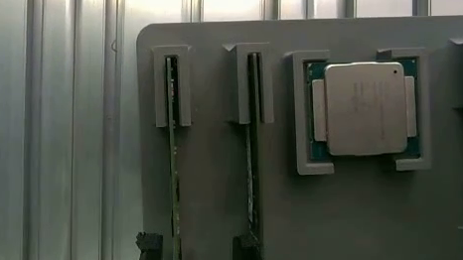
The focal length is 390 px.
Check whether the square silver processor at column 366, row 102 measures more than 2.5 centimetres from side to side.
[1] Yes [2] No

1

